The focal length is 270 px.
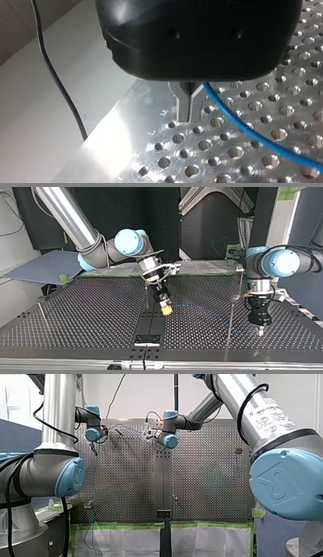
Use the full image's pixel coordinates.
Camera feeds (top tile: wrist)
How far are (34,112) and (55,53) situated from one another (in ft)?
2.059

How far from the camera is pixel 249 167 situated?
15.6 cm

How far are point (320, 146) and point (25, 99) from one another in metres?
1.739

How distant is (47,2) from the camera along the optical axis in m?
2.394

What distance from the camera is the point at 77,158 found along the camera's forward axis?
7.91 inches

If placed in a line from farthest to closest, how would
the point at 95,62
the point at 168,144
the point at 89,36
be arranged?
the point at 89,36 → the point at 95,62 → the point at 168,144

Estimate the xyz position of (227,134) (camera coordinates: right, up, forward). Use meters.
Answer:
(0.043, -0.028, 0.178)

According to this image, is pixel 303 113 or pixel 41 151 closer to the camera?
pixel 303 113

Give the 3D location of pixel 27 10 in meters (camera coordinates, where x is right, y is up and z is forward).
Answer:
(-1.077, 0.651, 2.277)

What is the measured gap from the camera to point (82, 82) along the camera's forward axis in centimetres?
160.8

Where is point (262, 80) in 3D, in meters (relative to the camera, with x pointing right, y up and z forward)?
(0.076, 0.009, 0.206)

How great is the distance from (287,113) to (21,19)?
96.94 inches

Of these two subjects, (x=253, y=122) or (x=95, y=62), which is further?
(x=95, y=62)

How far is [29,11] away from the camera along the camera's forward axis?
2.288 meters

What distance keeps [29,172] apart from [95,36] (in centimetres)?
113.7

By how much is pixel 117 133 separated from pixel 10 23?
2337 millimetres

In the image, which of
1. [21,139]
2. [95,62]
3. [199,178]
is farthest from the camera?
[95,62]

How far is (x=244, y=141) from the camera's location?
170mm

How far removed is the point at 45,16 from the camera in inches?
94.87

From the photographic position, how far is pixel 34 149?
1.273 meters

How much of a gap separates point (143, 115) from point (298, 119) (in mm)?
110

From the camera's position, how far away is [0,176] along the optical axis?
47.44 inches

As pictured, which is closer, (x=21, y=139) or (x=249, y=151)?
(x=249, y=151)
